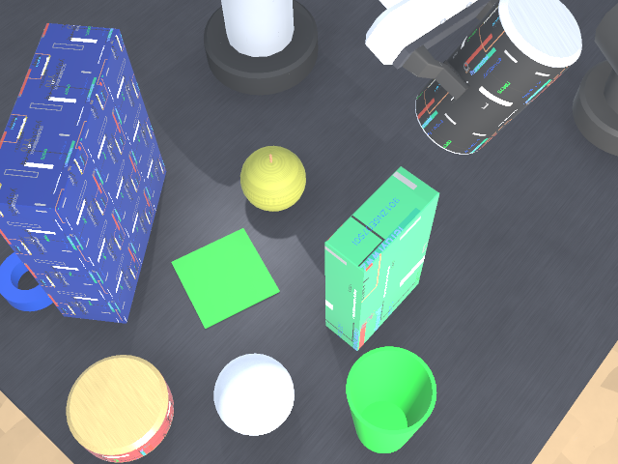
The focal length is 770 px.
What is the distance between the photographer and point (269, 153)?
2.400ft

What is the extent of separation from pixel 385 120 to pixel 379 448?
352mm

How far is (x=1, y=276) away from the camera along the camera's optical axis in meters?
0.718

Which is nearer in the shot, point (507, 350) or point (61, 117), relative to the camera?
point (61, 117)

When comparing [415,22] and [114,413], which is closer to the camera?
[415,22]

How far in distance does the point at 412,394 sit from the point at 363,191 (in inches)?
9.07

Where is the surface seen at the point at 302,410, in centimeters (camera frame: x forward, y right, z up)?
(66.9, -0.5, -15.4)

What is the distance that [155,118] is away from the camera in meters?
0.827

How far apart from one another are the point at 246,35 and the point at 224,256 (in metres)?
0.232

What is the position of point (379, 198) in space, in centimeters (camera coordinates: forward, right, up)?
(58.3, 5.3, 2.5)

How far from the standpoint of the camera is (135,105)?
0.674 metres

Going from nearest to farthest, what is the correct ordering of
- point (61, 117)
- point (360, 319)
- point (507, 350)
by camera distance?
point (61, 117), point (360, 319), point (507, 350)

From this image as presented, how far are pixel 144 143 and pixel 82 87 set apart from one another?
5.08 inches

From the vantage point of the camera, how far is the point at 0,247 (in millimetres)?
754

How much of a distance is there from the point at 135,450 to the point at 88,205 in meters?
0.204

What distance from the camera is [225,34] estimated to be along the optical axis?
0.836m

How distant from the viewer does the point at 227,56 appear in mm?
821

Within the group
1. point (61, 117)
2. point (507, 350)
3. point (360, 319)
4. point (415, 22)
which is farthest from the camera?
point (507, 350)

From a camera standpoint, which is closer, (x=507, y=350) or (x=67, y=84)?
(x=67, y=84)

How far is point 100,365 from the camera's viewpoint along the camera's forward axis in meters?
0.656

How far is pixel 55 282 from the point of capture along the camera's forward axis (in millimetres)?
648

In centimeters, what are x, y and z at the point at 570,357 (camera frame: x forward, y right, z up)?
(68.7, 23.2, -11.1)

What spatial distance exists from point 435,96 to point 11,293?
1.381ft
